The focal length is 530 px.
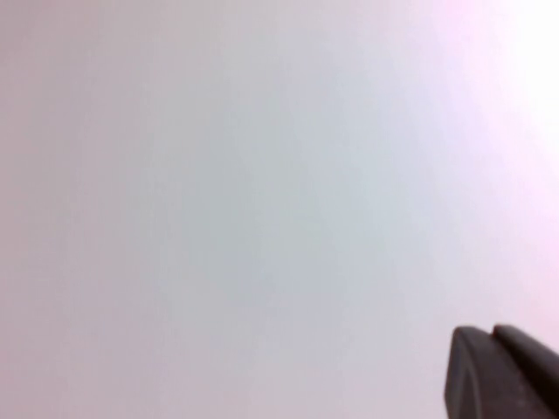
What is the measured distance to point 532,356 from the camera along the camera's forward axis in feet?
0.315

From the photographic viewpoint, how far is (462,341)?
0.350ft

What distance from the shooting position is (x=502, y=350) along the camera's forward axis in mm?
99
